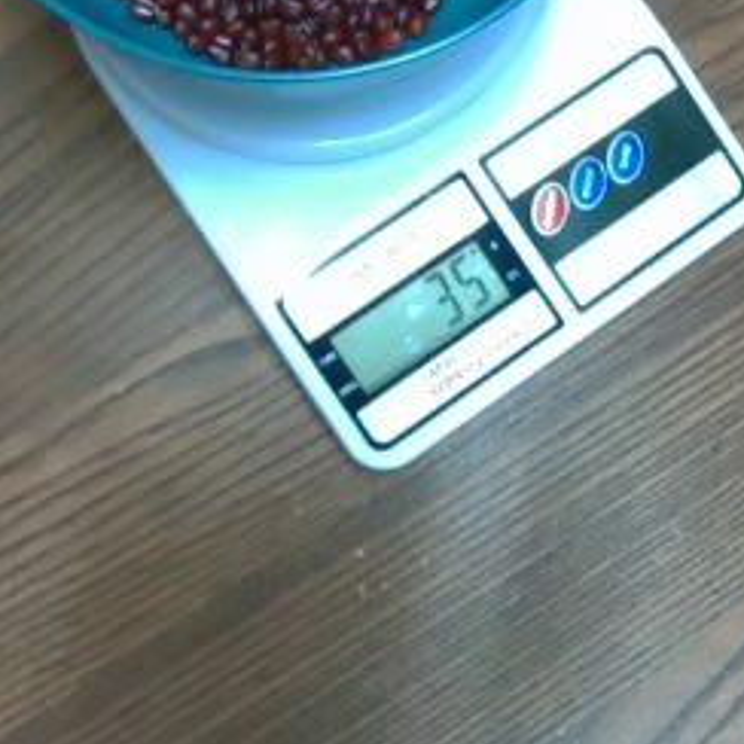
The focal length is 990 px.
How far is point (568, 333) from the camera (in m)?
0.298
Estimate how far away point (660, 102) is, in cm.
30.5
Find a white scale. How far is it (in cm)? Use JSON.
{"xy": [446, 205], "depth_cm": 29.4}
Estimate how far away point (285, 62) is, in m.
0.273
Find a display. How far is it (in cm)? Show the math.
Location: (452, 297)
Edges: (349, 366), (492, 267)
Size in the image = √((492 − 349)² + (366 − 267)²) = 174 px
Physical size ≈ 5.1 cm
Distance from the camera = focal length × physical size ÷ size in the image = 990 × 5.1 ÷ 174 = 29.0 cm
